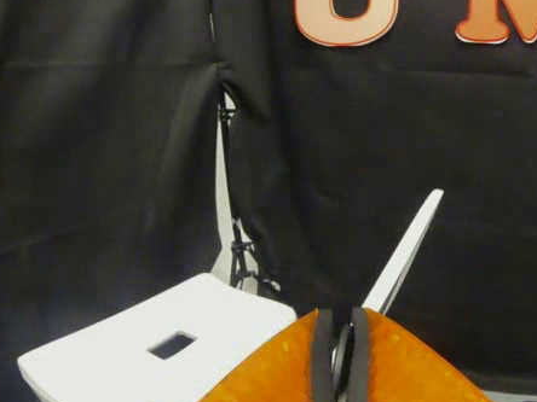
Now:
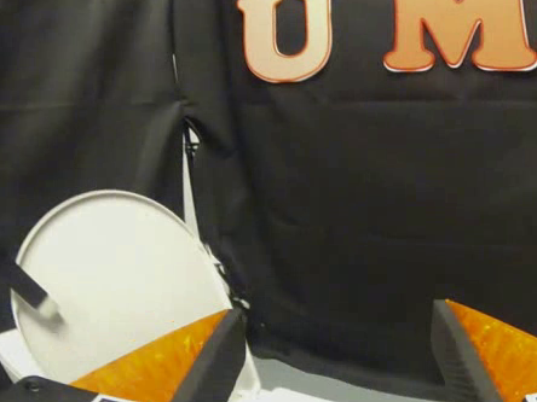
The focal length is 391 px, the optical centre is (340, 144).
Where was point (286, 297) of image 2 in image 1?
[321, 279]
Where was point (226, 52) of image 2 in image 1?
[270, 14]
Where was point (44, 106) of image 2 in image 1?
[66, 64]
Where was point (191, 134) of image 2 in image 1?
[227, 100]
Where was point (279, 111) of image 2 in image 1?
[332, 77]
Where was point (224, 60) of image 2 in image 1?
[267, 22]
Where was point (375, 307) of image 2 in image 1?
[420, 290]
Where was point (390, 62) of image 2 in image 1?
[462, 31]
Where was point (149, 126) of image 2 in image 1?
[183, 89]
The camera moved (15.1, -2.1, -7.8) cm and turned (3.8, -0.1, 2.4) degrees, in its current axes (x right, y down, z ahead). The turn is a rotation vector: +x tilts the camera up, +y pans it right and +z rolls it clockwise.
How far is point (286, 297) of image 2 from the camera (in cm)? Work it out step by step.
In image 1: (321, 279)
Lens distortion: too large to triangulate
Estimated depth ≈ 127.3 cm
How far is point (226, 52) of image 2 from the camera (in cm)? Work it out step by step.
In image 1: (270, 14)
Lens distortion: too large to triangulate
Estimated depth ≈ 123.1 cm
